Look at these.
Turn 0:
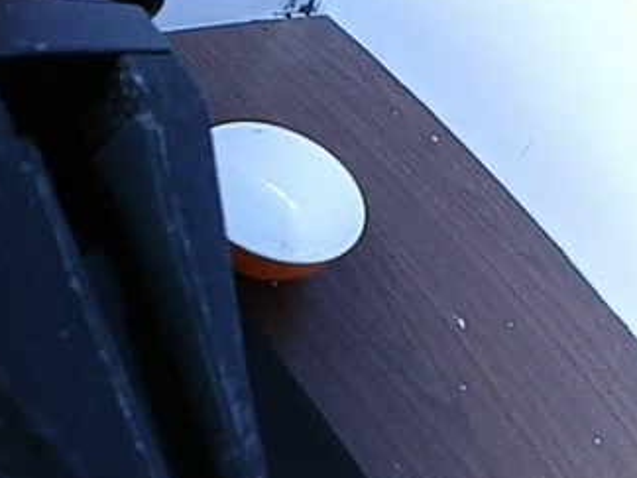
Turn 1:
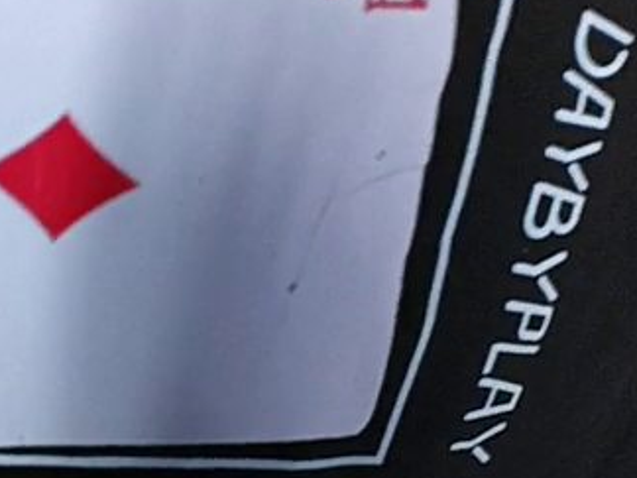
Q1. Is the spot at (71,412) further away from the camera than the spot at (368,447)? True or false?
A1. False

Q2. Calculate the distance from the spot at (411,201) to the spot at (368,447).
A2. 1.4 inches

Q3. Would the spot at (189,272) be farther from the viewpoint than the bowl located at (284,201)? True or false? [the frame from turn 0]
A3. False

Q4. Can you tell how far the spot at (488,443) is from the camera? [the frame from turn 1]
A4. 4.1 inches

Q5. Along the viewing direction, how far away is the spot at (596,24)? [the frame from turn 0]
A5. 20.5 inches

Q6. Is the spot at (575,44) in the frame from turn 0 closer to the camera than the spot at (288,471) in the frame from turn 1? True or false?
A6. False

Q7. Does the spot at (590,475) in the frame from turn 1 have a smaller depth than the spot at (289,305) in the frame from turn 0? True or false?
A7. True

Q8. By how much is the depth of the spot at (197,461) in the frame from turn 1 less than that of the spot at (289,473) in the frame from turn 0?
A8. 10.3 inches

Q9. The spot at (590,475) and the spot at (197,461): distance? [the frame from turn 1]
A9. 3.5 inches

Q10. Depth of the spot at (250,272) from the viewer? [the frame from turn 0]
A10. 15.4 inches

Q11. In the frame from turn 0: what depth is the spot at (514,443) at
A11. 16.5 inches

